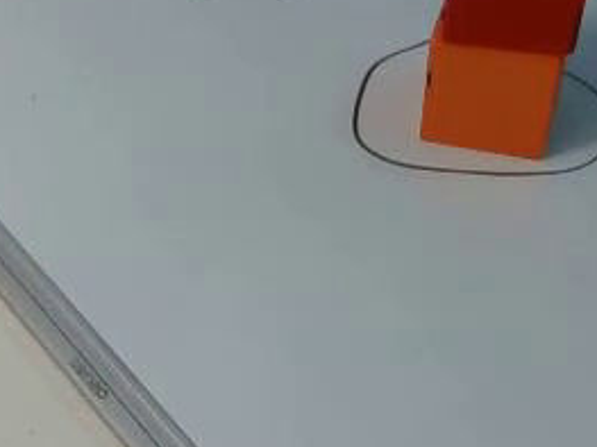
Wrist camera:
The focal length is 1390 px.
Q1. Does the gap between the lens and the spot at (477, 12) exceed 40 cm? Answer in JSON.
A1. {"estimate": true}

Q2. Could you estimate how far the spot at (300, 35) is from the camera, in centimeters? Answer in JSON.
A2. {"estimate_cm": 63.2}

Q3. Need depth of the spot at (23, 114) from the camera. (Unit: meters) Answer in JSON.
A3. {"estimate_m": 0.594}

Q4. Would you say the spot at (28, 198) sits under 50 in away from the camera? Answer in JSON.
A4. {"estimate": true}

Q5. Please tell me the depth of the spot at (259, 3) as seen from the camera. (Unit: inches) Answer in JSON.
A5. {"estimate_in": 25.6}

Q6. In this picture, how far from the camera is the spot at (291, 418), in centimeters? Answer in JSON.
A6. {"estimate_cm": 47.7}

